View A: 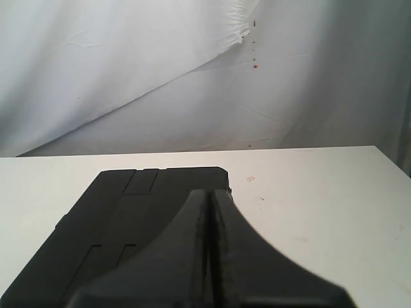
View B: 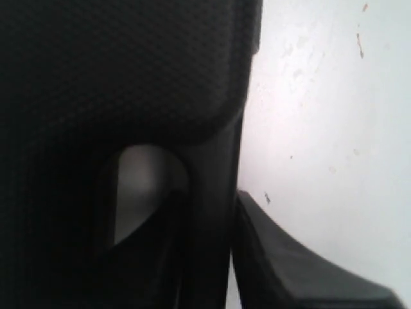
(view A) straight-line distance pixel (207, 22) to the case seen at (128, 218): 62.6 centimeters
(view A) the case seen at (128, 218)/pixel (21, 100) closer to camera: the case seen at (128, 218)
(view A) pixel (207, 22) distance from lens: 85.5 centimeters
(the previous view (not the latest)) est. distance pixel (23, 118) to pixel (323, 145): 92.5 centimeters
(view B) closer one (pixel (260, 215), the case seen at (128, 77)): the case seen at (128, 77)
